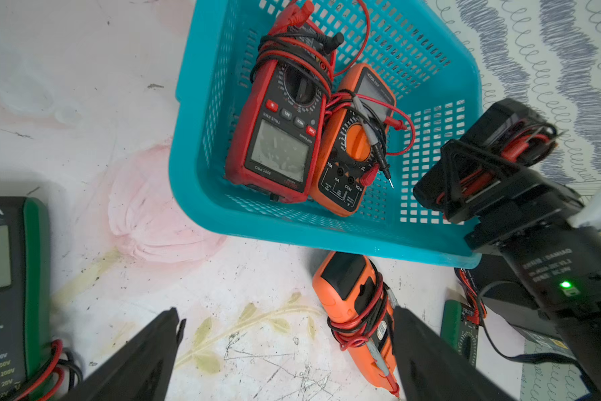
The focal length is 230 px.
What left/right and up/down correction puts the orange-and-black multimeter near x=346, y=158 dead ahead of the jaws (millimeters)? 68 mm to the right; 10 mm up
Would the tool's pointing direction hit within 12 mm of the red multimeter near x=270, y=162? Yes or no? no
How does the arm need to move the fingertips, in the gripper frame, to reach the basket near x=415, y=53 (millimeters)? 169 mm to the right; 110 mm up; 276 mm forward
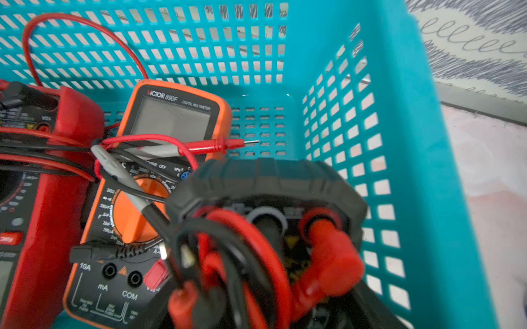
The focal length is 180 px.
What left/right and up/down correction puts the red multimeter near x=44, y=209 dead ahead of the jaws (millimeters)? 146 mm to the left; 5 mm up
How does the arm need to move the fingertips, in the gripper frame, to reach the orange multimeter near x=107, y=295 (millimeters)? 105 mm to the left; 45 mm down; 10 mm forward
